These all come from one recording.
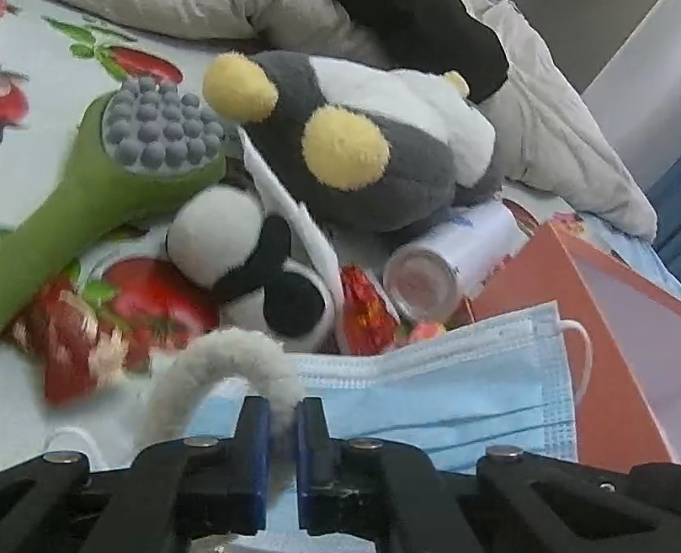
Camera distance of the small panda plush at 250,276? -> 33.2cm
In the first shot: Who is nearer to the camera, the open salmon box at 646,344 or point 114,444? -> point 114,444
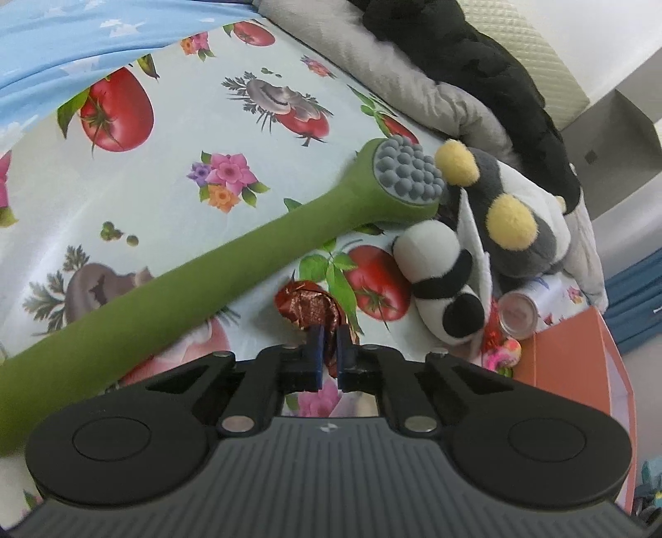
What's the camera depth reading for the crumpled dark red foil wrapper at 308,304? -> 16.1cm
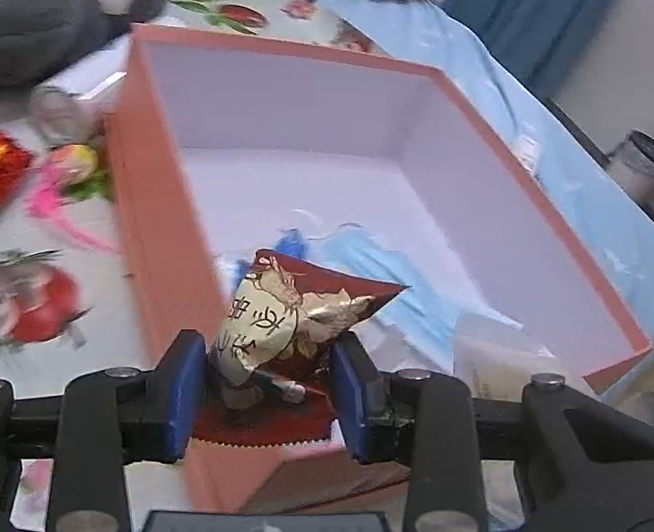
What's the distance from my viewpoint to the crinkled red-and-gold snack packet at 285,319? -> 14.9cm
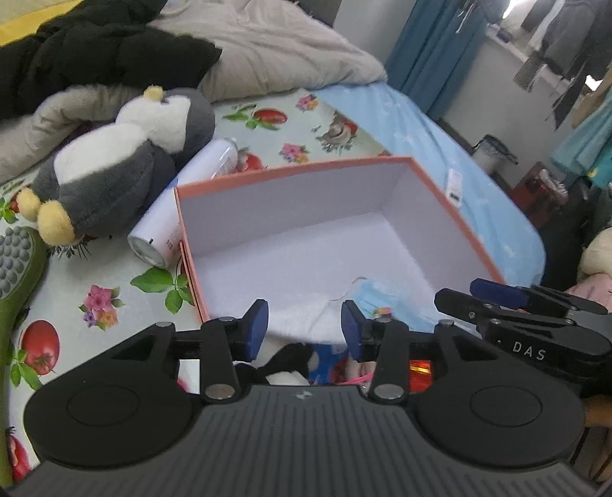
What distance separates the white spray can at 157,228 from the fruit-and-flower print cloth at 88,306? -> 13.2cm
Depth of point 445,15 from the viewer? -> 143.3cm
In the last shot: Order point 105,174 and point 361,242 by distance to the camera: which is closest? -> point 105,174
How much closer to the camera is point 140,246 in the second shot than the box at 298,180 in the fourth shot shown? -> 14.9cm
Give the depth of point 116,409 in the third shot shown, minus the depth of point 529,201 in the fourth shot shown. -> -115.3cm
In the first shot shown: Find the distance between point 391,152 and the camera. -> 40.3cm
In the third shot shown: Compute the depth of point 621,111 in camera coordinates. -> 224.6cm
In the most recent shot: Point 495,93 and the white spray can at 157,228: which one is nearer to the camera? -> the white spray can at 157,228
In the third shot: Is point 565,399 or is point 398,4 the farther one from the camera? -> point 398,4
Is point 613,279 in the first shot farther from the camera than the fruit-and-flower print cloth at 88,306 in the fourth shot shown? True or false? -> true
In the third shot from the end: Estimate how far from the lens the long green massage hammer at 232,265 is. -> 16.5cm
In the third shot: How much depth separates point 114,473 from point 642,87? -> 207.8cm
